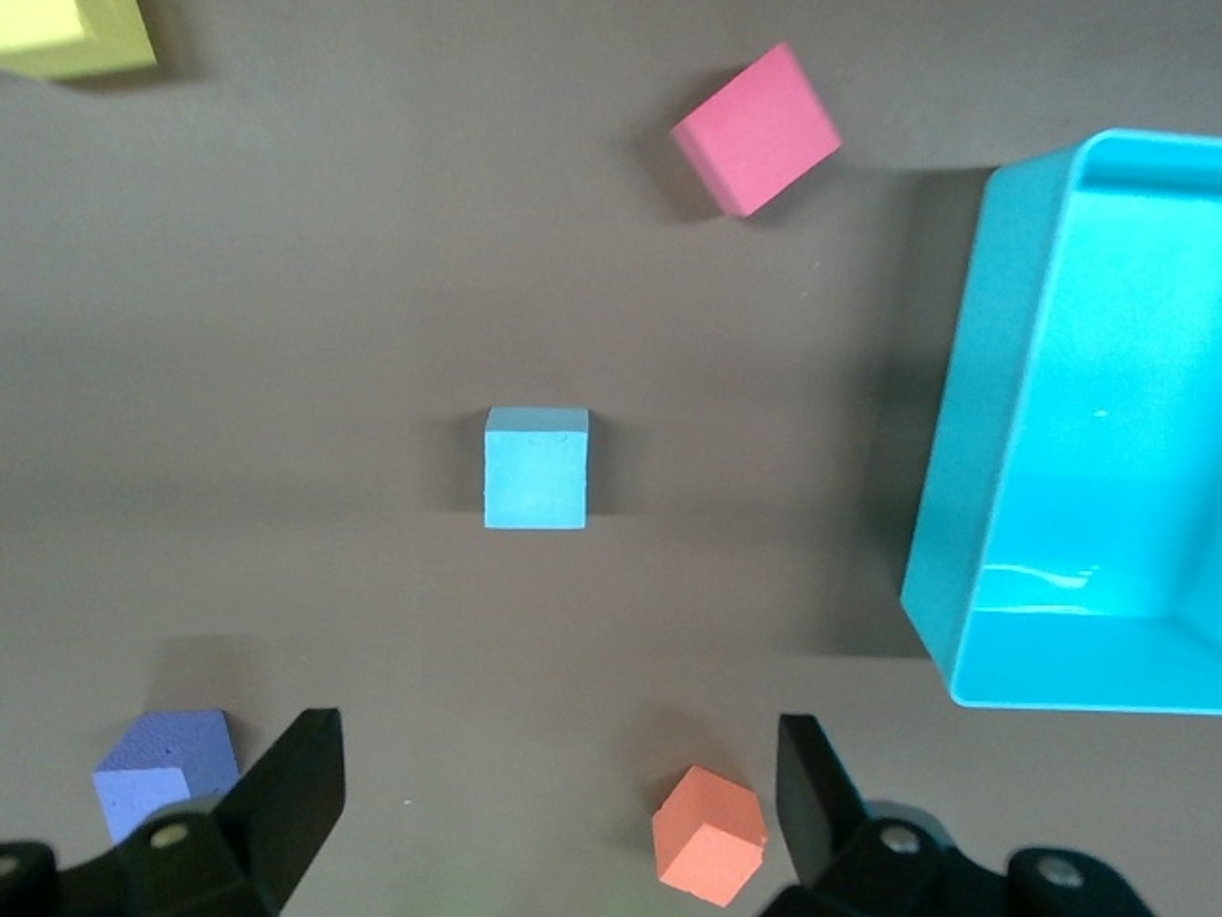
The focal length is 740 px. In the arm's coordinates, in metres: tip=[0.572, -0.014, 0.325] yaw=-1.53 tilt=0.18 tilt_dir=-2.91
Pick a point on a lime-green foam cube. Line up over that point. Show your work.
Lime-green foam cube: pixel (52, 39)
Going straight down, the gripper lands at: (575, 424)
Offset right in the image: about -0.242 m
Offset up in the image: about 0.197 m
Image right, in the arm's axes = (cos(yaw), sin(yaw)) = (cos(-1.53), sin(-1.53)) = (0.041, -0.999)
Image up, in the arm's axes = (-sin(yaw), cos(yaw)) = (0.999, 0.041)
Move = offset right * image right + offset up * image up = -0.242 * (0.041, -0.999) + 0.197 * (0.999, 0.041) = (0.187, 0.250) m
Goal = tip + move = (0.572, -0.014) + (0.187, 0.250) = (0.759, 0.236) m
Length of the move = sqrt(0.187^2 + 0.250^2) = 0.312 m
Already lined up (within 0.02 m)? 0.312 >= 0.02, so no
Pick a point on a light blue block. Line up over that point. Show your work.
Light blue block: pixel (537, 447)
Going straight down, the gripper lands at: (575, 424)
Offset right in the image: about -0.022 m
Offset up in the image: about -0.010 m
Image right, in the arm's axes = (cos(yaw), sin(yaw)) = (cos(-1.53), sin(-1.53)) = (0.041, -0.999)
Image up, in the arm's axes = (-sin(yaw), cos(yaw)) = (0.999, 0.041)
Move = offset right * image right + offset up * image up = -0.022 * (0.041, -0.999) + (-0.010) * (0.999, 0.041) = (-0.011, 0.022) m
Goal = tip + move = (0.572, -0.014) + (-0.011, 0.022) = (0.561, 0.008) m
Length of the move = sqrt((-0.011)^2 + 0.022^2) = 0.025 m
Already lined up (within 0.02 m)? 0.025 >= 0.02, so no
